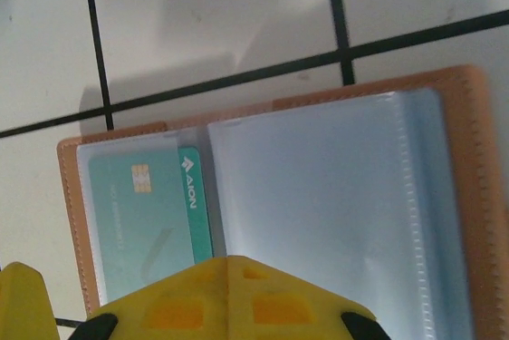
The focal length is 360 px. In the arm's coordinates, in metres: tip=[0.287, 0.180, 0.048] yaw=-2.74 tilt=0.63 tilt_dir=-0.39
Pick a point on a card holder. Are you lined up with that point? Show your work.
Card holder: at (465, 195)
Going straight down, the gripper lands at: (269, 242)
Gap right in the image ≈ 0.056 m
Gap up in the image ≈ 0.019 m
Image right, in the arm's axes = (cos(yaw), sin(yaw)) = (cos(-2.74), sin(-2.74)) = (-0.920, -0.391)
Image up, in the arm's axes = (-sin(yaw), cos(yaw)) = (0.391, -0.920)
Move = gap right × image right + gap up × image up = 0.056 × (-0.920, -0.391) + 0.019 × (0.391, -0.920) = (-0.044, -0.039) m
Goal = tip + move = (0.287, 0.180) + (-0.044, -0.039) = (0.243, 0.141) m
Distance to move = √((-0.044)² + (-0.039)²) = 0.059 m
Lined up (within 0.02 m)? 0.059 ≥ 0.02, so no
